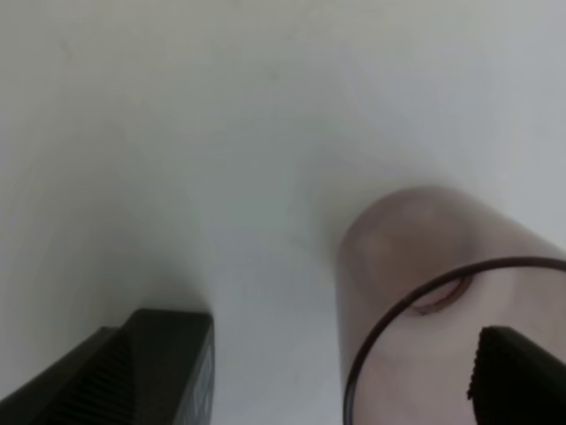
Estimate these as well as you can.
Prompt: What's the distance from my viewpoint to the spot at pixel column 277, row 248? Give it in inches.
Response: 8.3 inches.

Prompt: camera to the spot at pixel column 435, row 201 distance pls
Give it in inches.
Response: 7.9 inches from the camera.

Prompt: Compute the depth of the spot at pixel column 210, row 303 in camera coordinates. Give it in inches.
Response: Depth: 8.6 inches.

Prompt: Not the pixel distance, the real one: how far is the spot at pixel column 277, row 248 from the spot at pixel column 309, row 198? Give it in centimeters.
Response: Around 2.4 centimeters.

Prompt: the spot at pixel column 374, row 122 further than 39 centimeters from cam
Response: no

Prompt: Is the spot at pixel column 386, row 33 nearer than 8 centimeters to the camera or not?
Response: no

